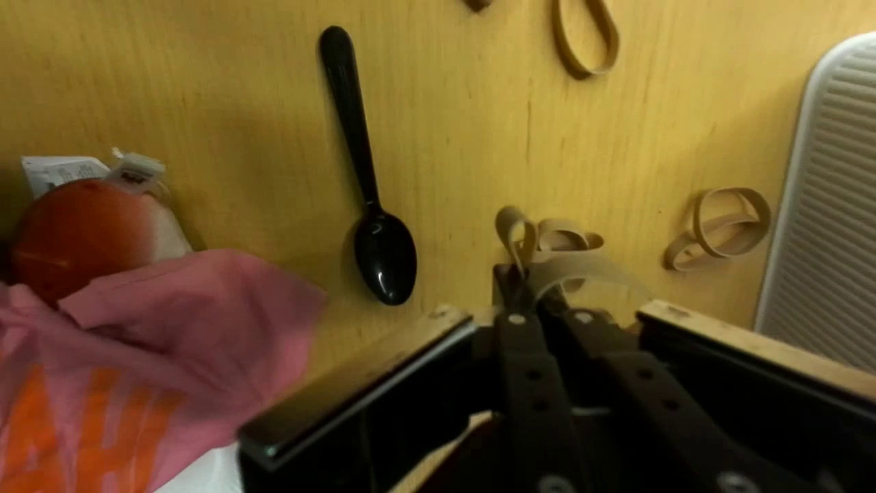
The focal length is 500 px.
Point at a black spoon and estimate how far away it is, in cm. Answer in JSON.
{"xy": [384, 256], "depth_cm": 29.1}
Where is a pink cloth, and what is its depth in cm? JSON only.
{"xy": [213, 309], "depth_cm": 26.4}
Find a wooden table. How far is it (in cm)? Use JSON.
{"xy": [452, 137], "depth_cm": 27.6}
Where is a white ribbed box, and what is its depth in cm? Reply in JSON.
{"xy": [828, 226], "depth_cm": 27.4}
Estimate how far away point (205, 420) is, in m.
0.287
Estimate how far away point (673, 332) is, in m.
0.119
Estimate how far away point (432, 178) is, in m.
0.286
